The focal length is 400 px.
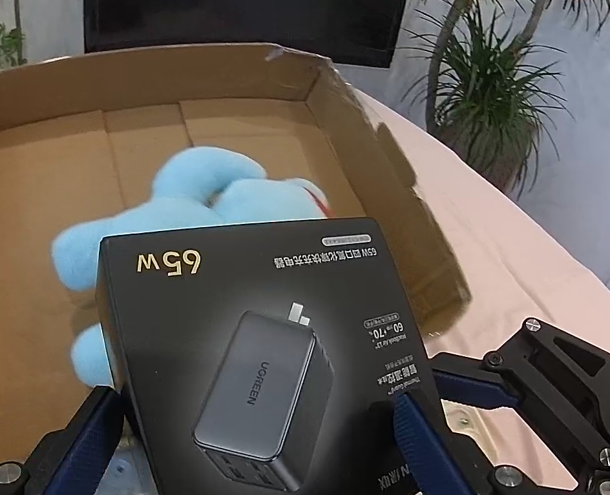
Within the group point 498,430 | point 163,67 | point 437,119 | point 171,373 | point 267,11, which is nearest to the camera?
point 171,373

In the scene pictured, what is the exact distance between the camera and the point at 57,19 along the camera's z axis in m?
0.969

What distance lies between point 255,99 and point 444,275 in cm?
30.5

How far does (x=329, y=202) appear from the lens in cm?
43.4

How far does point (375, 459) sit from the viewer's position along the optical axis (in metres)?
0.115

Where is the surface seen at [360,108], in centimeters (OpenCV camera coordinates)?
(6.5, -15.7, 42.9)

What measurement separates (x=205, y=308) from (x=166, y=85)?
363 mm

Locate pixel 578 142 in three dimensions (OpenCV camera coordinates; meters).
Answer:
(1.185, -0.474, 1.384)

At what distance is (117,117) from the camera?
0.384m

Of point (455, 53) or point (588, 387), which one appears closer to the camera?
point (588, 387)

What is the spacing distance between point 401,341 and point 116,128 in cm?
37.0

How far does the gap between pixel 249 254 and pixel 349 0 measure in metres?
1.365

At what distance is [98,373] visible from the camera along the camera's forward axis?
20.5 cm

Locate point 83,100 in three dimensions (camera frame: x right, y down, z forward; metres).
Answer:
(-0.225, -0.161, 0.352)

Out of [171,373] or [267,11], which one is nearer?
[171,373]

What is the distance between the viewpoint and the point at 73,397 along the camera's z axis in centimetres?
22.5

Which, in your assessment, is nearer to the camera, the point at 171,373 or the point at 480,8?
the point at 171,373

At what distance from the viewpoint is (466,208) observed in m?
0.650

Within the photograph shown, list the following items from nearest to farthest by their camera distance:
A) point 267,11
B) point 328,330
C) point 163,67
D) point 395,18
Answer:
point 328,330, point 163,67, point 267,11, point 395,18

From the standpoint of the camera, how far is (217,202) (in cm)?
28.4

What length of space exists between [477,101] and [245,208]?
1329 millimetres

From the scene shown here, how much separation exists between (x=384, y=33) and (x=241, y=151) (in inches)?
47.09

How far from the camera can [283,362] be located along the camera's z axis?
0.108 metres
